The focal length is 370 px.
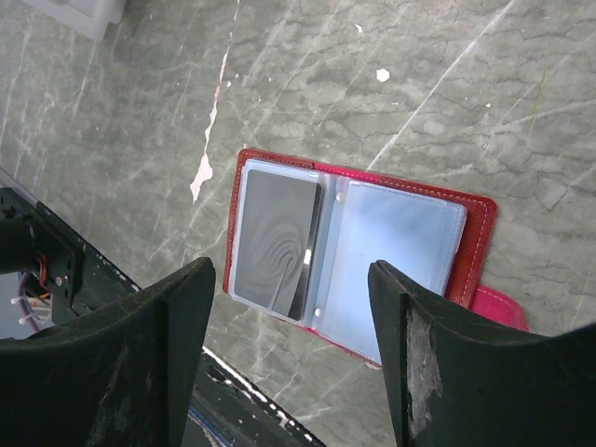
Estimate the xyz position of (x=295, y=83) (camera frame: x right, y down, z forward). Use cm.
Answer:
(-0.6, -8.4, 22.2)

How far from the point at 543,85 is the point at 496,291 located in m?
0.094

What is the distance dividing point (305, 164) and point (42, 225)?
355 millimetres

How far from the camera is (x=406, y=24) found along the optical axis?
183 millimetres

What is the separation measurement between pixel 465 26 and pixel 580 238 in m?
0.108

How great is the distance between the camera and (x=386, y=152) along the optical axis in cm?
19.5

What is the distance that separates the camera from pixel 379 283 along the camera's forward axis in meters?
0.126

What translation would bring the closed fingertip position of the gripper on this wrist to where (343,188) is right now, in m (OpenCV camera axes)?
(0.024, -0.035, 0.053)

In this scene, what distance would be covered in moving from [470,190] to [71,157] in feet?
1.277

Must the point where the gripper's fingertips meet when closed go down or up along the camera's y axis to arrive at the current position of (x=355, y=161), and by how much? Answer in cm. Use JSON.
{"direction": "up", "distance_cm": 5.0}

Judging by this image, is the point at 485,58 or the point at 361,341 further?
the point at 361,341

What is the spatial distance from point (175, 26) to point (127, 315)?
0.852ft

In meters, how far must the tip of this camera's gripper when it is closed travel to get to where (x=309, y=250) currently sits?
0.066

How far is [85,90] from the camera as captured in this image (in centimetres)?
35.4

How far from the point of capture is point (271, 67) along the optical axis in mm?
231

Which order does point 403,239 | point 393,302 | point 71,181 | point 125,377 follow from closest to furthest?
point 125,377 → point 393,302 → point 403,239 → point 71,181

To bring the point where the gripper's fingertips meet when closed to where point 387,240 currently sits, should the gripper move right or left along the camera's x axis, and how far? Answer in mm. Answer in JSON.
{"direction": "right", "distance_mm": 46}

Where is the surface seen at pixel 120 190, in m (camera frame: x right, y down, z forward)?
(-0.170, -0.028, 0.336)

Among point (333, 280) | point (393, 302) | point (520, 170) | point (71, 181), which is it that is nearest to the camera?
point (393, 302)

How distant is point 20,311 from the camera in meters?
0.471

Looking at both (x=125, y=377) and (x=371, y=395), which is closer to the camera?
(x=125, y=377)

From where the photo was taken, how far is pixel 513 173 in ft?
0.538

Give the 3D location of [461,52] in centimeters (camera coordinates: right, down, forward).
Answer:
(7.4, -7.9, 17.1)

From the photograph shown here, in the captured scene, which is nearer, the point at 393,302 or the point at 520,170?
the point at 393,302

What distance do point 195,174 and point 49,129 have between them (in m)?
0.244

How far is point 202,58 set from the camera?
0.263 m

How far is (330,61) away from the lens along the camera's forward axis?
208 millimetres
